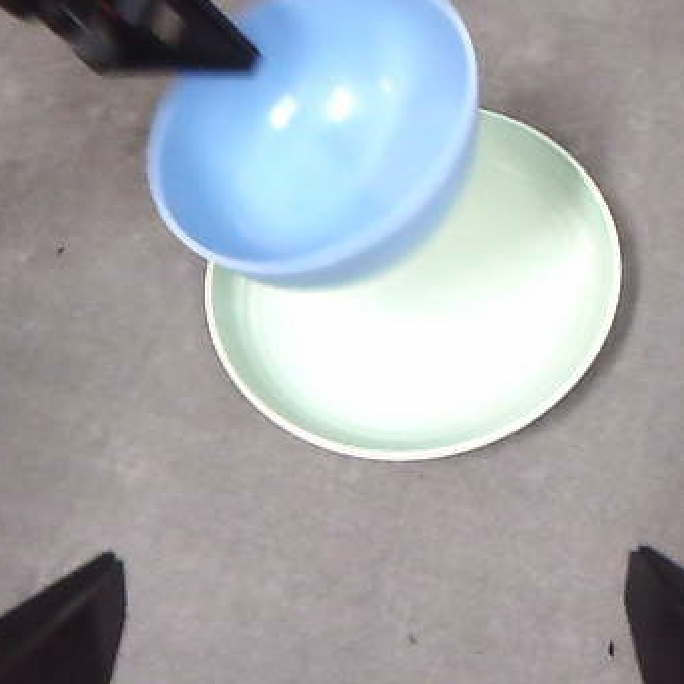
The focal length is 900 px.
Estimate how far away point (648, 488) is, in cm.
39.7
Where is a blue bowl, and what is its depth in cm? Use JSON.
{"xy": [307, 169], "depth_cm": 41.6}
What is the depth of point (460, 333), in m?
0.438
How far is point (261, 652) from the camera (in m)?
0.386
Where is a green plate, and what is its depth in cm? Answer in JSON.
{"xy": [428, 360], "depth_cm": 43.4}
